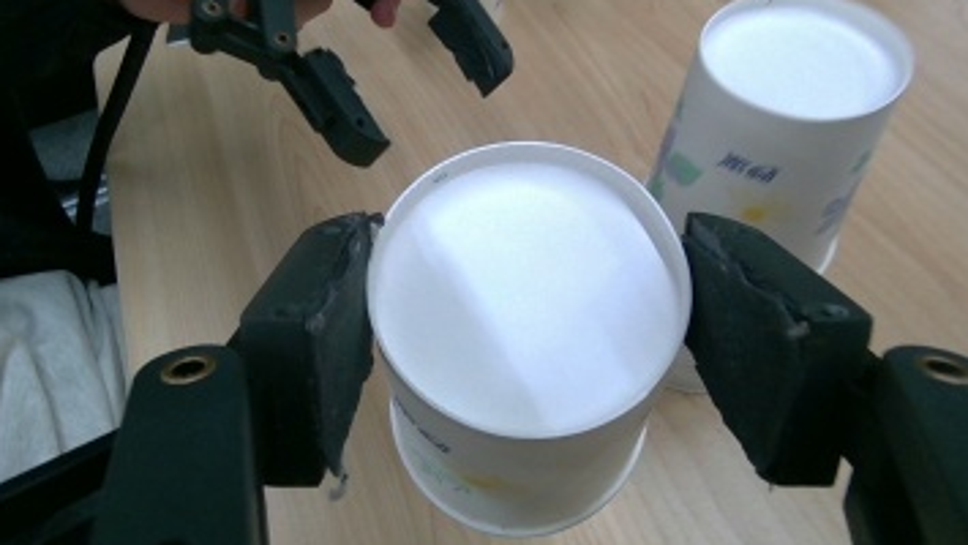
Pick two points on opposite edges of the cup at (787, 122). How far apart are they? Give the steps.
Actual size ≈ 5.3 cm
Edge pixels: (686, 85), (870, 153)
Size in pixels = √((870 − 686)² + (153 − 85)²) = 196 px
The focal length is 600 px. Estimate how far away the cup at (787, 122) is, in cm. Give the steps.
Distance from the camera = focal length × actual size ÷ size in pixels = 600 × 5.3 ÷ 196 = 16.2 cm
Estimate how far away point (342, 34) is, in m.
0.468
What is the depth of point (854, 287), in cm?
30.4
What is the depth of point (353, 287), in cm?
8.3
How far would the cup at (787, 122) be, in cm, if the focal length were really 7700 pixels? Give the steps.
Distance from the camera = focal length × actual size ÷ size in pixels = 7700 × 5.3 ÷ 196 = 208.2 cm
